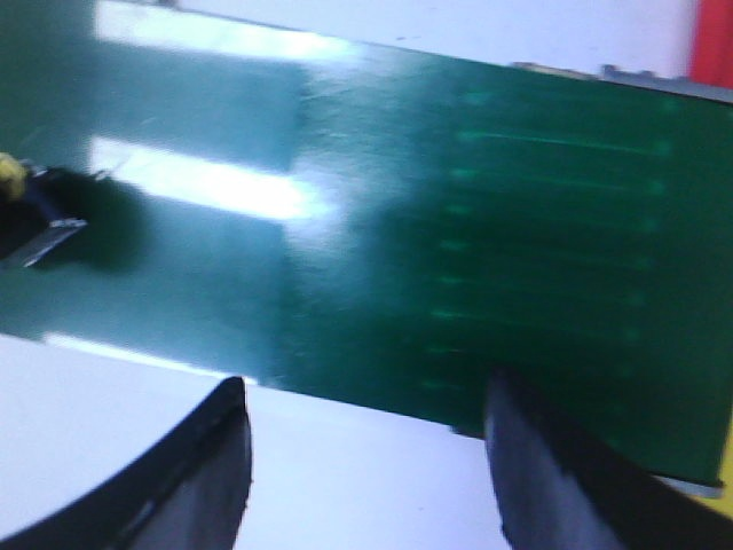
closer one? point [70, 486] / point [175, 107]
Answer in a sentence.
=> That would be point [175, 107].
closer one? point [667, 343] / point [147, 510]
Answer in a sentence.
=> That would be point [147, 510].
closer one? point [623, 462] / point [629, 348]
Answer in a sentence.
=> That would be point [623, 462].
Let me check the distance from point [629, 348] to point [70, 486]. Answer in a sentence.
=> I get 299 mm.
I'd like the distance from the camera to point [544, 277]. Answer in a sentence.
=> I'd estimate 227 mm.
